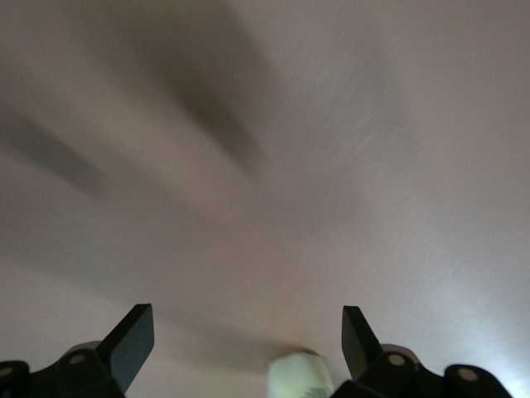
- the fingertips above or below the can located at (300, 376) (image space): above
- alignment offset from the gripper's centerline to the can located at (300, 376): right 5 cm, then down 14 cm
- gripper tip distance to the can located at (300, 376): 22 cm
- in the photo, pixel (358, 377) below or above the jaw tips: below
